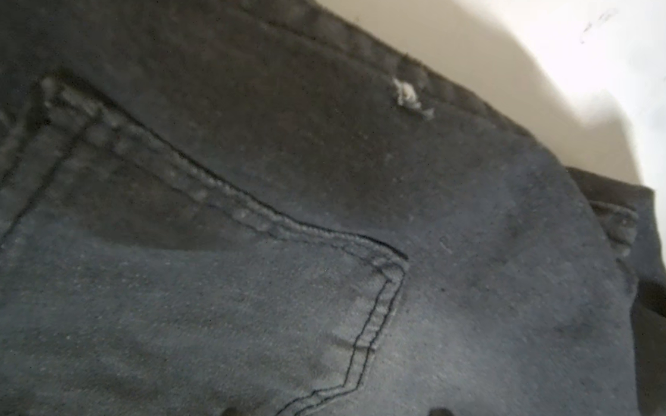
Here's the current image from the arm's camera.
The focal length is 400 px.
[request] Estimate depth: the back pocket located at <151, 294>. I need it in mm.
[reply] ~125 mm
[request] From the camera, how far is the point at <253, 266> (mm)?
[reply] ~127 mm
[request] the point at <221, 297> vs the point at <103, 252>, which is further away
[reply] the point at <221, 297>
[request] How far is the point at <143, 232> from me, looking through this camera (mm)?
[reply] ~109 mm
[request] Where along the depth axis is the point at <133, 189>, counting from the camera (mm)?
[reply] ~100 mm
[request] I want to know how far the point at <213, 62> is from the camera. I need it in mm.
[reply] ~91 mm
